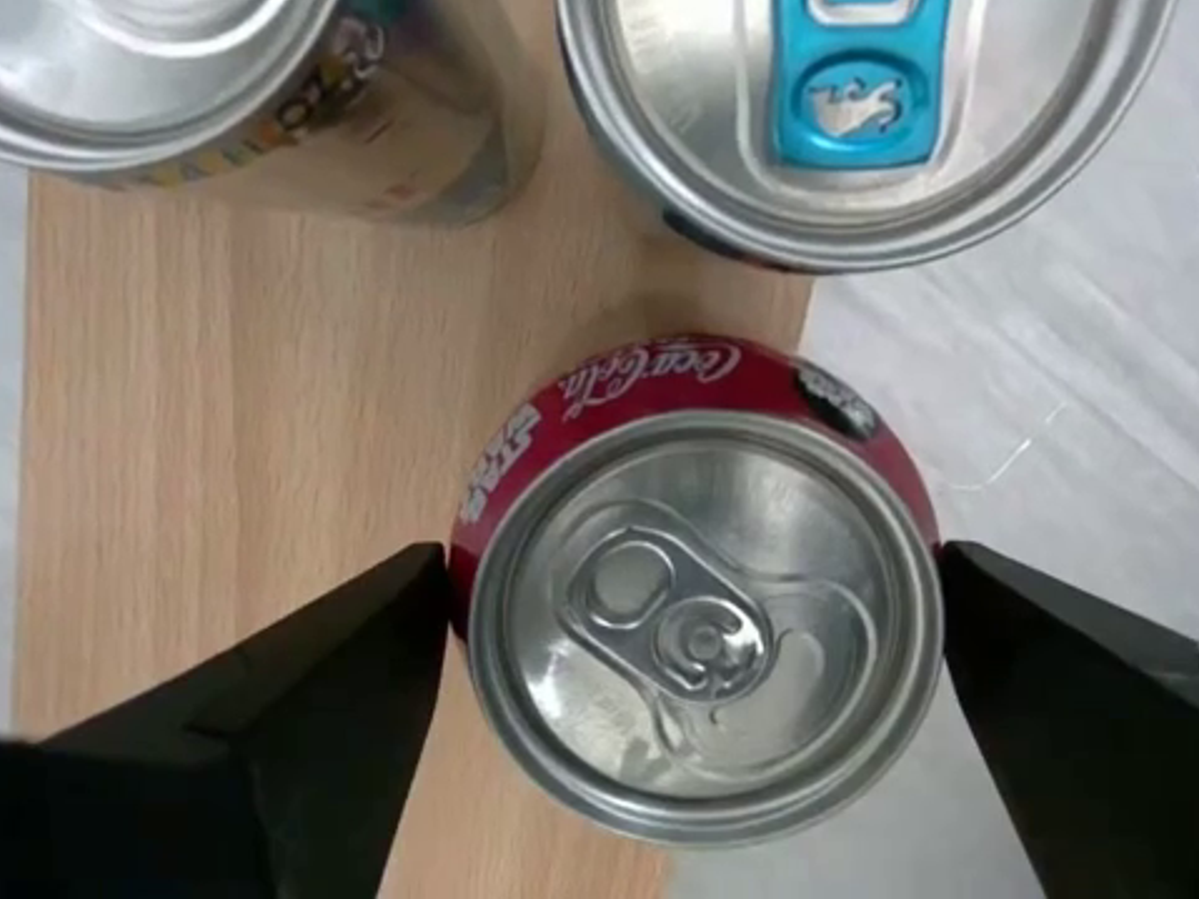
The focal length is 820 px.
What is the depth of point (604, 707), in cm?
9.7
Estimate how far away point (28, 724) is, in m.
0.234
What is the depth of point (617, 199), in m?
0.198
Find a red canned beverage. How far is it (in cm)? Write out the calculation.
Pixel: (692, 539)
Opposite edges: (686, 336), (704, 842)
Apparent span = sqrt((704 - 686)^2 + (842 - 336)^2) = 506 px
Real span: about 6.3 cm
Distance from the camera = focal length * real span / apparent span = 820 * 6.3 / 506 = 10.2 cm
